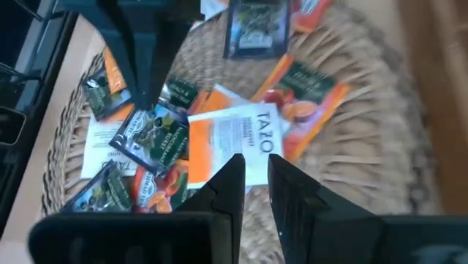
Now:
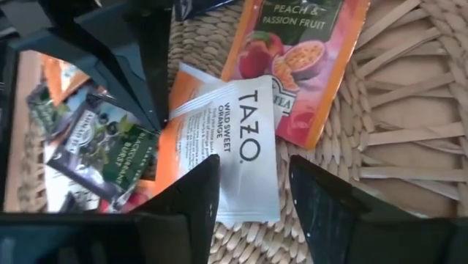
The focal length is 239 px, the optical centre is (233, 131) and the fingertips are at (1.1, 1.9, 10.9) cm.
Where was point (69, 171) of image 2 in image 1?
[125, 150]
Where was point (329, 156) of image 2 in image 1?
[308, 164]
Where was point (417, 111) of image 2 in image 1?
[359, 147]
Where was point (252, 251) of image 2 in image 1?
[251, 216]
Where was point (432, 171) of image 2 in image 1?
[362, 181]
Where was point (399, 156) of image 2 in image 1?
[346, 170]
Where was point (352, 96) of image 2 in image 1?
[327, 133]
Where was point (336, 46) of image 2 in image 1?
[323, 109]
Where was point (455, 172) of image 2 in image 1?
[373, 183]
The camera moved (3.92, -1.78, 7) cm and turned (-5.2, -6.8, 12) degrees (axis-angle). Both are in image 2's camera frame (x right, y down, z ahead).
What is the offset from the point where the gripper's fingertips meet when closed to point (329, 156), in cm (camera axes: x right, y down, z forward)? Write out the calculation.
Same point in image 1: (308, 164)
Lens distortion: small
With the camera's turn undone = (308, 164) rotated by (5.2, 6.8, -12) degrees = (343, 123)
Parallax in y = 123 - 156 = -33 px
Pixels from centre = 123 - 131 = -8 px
Depth = (focal length · move down - pixels from centre · move ahead) / parallax = (239 · (-1.78) - (-8) · 7) / (-33) = (-425.42 - (-56)) / (-33) = -369.42 / (-33) = 11.2 cm
Right of the camera = (x - centre x) · depth / focal length = (329 - 233) · 11.2 / 239 = 4.5 cm
Down from the camera = (y - centre y) · depth / focal length = (156 - 131) · 11.2 / 239 = 1.2 cm
Offset = (right, down, depth) - fingertips = (4.5, 1.2, 11.2) - (1.1, 1.9, 10.9) = (3.4, -0.7, 0.3) cm
Would closing now pinch that exact spot? maybe
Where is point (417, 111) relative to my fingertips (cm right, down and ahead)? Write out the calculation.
Same point in image 1: (359, 147)
Lens distortion: small, but the shift is too small to rely on once the turn is undone
Depth by eye ≈ 10.1 cm
Right of the camera = (x - centre x) · depth / focal length = (417 - 233) · 10.1 / 239 = 7.8 cm
Down from the camera = (y - centre y) · depth / focal length = (111 - 131) · 10.1 / 239 = -0.8 cm
Offset = (right, down, depth) - fingertips = (7.8, -0.8, 10.1) - (1.1, 1.9, 10.9) = (6.7, -2.7, -0.8) cm
Would closing now pinch that exact spot? no
